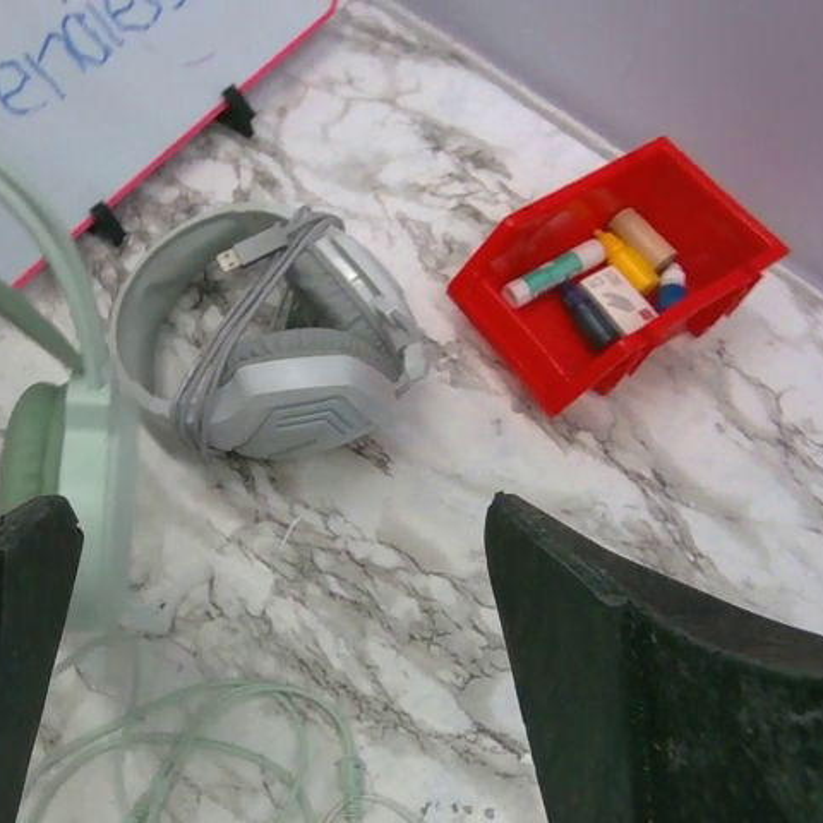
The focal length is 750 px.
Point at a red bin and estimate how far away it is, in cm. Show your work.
Position in the image: (650, 180)
Endpoints: (504, 359), (716, 183)
Size in the image = sqrt((716 - 504)**2 + (359 - 183)**2) = 276 px
Real size ~ 18.6 cm
Depth = focal length * real size / size in the image = 750 * 18.6 / 276 = 50.5 cm
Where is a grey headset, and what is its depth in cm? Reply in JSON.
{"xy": [287, 393], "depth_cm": 42.4}
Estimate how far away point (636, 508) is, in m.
0.485
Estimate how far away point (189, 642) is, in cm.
45.8
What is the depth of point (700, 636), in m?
0.076
